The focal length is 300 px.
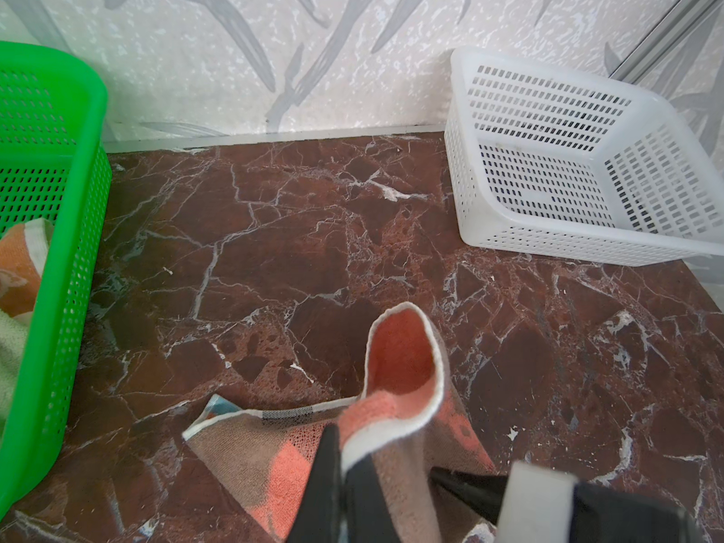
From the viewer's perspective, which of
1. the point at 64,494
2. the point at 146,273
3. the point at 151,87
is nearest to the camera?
the point at 64,494

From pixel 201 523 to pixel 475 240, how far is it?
37.6 centimetres

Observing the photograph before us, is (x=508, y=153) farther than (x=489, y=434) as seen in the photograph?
Yes

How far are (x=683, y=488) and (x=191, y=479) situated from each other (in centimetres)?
48.9

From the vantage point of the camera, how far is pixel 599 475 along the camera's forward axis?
324 millimetres

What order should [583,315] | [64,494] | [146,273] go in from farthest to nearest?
[583,315] → [146,273] → [64,494]

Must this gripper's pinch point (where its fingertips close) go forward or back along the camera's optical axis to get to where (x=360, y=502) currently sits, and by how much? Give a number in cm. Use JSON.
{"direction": "back", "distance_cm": 2.9}

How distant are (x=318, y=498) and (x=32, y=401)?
0.662 feet

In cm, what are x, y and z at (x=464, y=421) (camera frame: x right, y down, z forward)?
(9.5, 13.2, 29.4)

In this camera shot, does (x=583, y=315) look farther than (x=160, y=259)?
Yes

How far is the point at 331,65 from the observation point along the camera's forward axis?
38.7 centimetres

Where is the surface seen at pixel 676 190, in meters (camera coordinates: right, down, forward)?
(0.430, -0.104, 0.441)

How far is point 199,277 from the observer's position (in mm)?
309

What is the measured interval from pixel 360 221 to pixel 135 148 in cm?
28.4

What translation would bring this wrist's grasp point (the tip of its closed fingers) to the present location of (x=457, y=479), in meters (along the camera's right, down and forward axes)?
(0.066, 0.073, 0.103)

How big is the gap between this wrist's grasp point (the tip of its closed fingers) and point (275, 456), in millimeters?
176

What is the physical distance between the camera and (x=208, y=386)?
0.888ft

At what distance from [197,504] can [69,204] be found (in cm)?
23.4

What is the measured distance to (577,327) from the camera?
0.395m

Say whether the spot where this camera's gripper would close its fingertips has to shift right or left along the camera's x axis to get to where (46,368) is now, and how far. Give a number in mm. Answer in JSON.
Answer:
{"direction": "left", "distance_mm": 181}

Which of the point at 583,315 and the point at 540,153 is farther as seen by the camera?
the point at 540,153

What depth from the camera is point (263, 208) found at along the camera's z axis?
36.0 centimetres

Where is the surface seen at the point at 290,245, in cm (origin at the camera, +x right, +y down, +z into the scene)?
(-8.3, -2.9, 34.9)

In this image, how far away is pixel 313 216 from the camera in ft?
1.221

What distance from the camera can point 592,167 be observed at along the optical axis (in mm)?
534

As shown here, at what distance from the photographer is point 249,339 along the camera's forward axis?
0.969 feet

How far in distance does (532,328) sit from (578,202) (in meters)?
0.234
